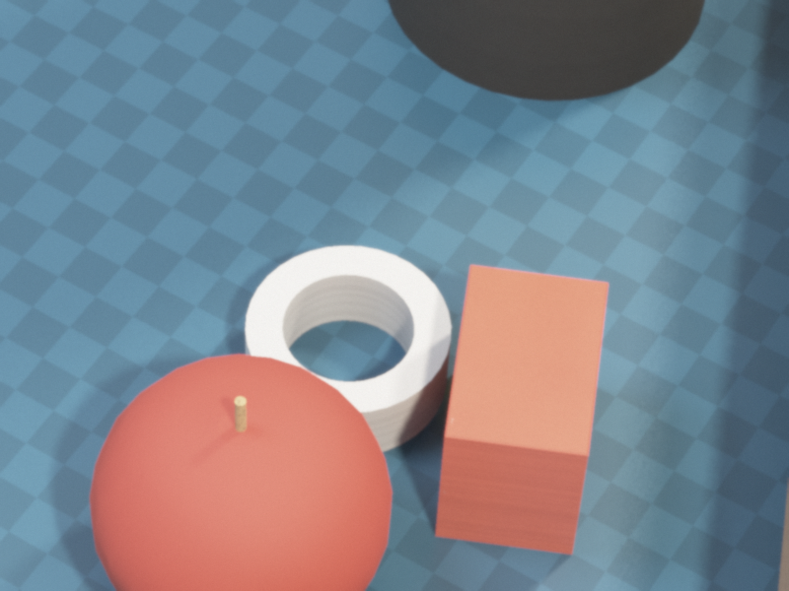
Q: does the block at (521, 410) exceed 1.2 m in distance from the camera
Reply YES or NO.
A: NO.
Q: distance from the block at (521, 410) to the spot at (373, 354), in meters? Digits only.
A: 0.070
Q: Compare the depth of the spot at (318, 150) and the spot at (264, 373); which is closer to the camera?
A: spot at (264, 373)
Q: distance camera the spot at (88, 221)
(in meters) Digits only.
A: 0.764
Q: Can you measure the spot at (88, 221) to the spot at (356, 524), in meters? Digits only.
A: 0.145
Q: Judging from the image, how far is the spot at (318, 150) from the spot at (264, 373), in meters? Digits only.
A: 0.127
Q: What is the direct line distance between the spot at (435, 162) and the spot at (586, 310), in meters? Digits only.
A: 0.095
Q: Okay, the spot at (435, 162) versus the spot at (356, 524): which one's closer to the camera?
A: spot at (356, 524)
